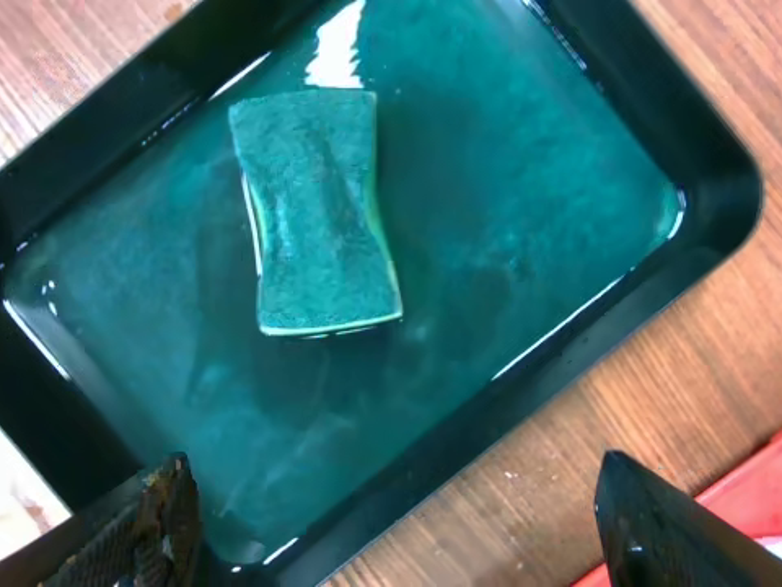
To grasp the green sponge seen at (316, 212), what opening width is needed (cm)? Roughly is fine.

5 centimetres

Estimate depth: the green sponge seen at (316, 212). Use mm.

198 millimetres

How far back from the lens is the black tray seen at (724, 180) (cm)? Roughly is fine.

20 centimetres

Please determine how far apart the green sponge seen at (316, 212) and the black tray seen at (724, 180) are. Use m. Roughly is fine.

0.16 metres

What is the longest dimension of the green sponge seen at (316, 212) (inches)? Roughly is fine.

4 inches

